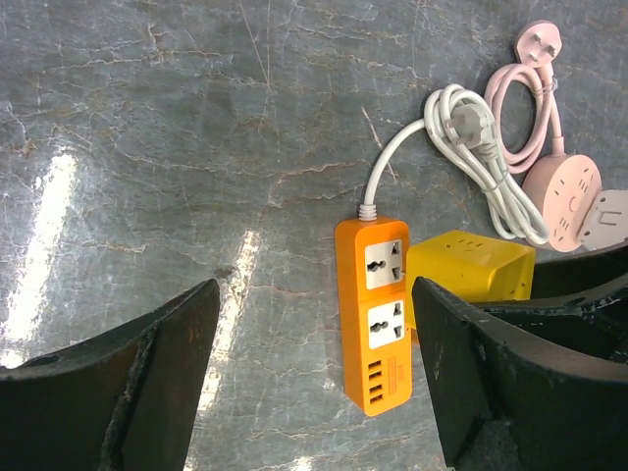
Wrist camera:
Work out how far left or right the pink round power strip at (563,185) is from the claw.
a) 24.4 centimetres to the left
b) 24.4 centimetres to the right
b

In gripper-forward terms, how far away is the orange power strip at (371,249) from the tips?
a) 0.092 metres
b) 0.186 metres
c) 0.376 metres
a

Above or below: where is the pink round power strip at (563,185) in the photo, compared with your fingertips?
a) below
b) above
b

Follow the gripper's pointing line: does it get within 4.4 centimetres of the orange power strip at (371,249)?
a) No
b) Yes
a

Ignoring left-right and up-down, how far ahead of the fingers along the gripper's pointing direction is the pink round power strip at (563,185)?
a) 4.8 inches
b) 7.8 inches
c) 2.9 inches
b

